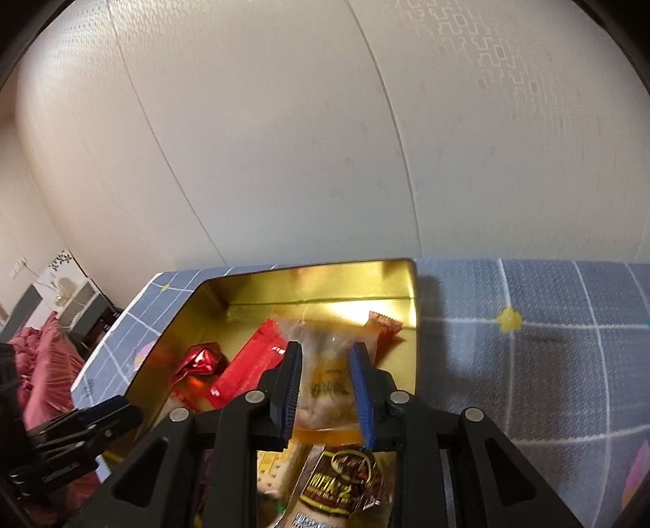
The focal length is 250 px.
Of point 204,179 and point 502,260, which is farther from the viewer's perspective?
point 204,179

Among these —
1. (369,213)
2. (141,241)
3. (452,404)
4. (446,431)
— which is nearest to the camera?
(446,431)

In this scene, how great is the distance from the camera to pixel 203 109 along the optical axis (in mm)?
274

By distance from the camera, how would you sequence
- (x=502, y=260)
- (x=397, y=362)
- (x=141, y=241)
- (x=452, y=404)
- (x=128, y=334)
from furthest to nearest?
(x=141, y=241)
(x=128, y=334)
(x=502, y=260)
(x=397, y=362)
(x=452, y=404)

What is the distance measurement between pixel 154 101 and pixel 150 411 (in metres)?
0.494

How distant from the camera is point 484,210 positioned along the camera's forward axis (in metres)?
0.241

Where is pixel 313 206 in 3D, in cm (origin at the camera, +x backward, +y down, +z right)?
(-33.7, -10.7, -1.4)

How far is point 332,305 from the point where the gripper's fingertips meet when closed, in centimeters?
14.1

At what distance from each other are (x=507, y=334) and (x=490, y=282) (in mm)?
65

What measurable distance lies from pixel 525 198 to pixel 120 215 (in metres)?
0.977

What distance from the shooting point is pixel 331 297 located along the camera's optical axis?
0.882 ft

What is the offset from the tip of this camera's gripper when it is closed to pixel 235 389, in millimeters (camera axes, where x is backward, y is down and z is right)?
(-73, 60, -81)

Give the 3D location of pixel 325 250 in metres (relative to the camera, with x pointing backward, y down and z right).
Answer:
(-0.383, -0.051, 0.003)

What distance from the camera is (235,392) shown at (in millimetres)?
199

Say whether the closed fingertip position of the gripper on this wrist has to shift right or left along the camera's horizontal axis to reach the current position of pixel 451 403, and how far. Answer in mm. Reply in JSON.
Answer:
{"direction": "right", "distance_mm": 92}

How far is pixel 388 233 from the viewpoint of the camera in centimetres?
32.0

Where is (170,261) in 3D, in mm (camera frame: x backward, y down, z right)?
(-617, -63, -435)

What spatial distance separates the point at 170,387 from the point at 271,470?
7.57 inches

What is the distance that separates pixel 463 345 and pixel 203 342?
304 mm

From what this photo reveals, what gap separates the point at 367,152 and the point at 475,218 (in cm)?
15.1

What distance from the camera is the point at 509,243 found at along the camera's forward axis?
0.250 meters

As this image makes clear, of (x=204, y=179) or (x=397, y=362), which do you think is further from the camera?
(x=204, y=179)

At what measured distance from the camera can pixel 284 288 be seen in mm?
285

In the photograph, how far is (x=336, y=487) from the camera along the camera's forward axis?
4.22 inches

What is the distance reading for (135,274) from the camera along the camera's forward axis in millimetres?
851

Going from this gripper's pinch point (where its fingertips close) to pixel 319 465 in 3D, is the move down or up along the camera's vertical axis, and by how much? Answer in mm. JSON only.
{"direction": "down", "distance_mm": 78}

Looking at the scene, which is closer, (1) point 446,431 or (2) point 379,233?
(1) point 446,431
